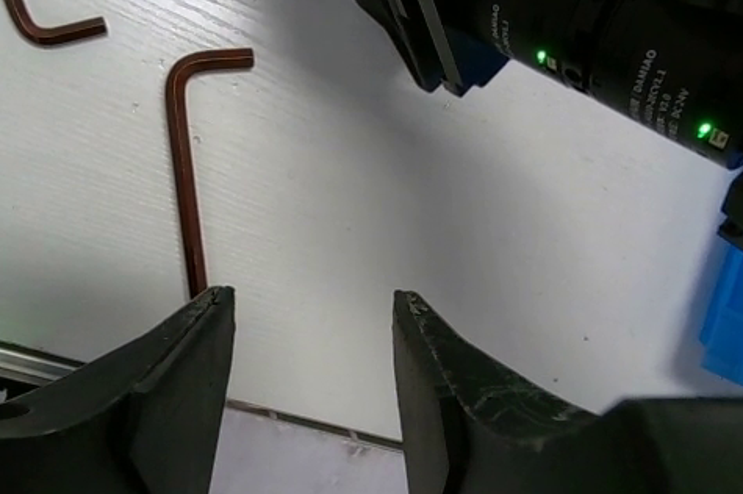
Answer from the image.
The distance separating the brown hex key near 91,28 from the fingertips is 22cm.
